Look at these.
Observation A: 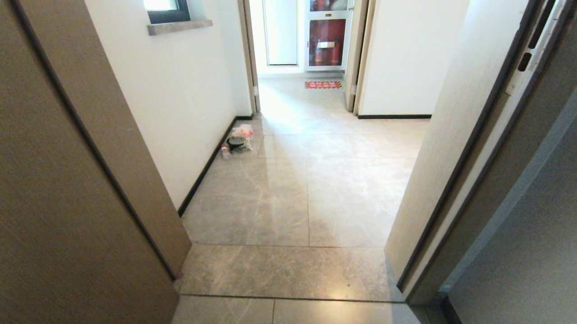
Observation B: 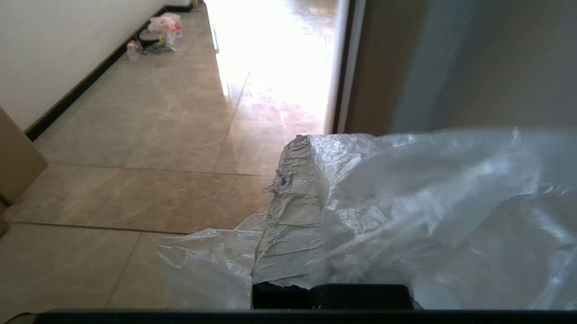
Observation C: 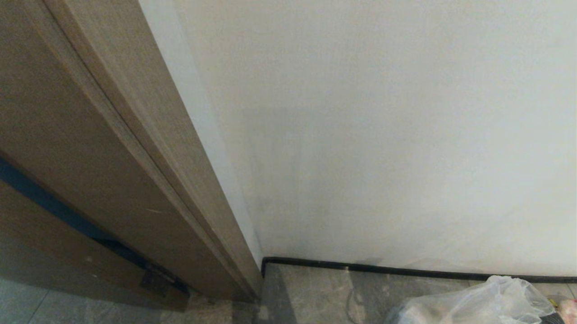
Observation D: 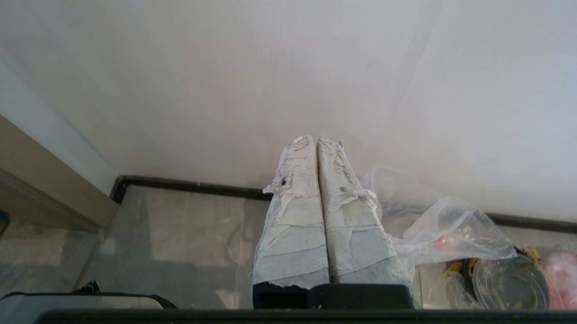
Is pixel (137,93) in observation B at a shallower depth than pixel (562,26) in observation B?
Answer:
no
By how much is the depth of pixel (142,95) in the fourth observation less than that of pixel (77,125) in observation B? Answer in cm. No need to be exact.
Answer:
72 centimetres
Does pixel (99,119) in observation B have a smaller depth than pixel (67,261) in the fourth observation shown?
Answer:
no
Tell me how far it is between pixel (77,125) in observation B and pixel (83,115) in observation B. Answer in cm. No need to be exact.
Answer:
7 centimetres
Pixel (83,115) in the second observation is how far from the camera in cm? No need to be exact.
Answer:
128 centimetres
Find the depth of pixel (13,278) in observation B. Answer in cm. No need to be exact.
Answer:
77 centimetres
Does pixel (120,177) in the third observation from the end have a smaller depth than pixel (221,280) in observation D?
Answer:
no
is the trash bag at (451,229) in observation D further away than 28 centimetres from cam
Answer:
yes
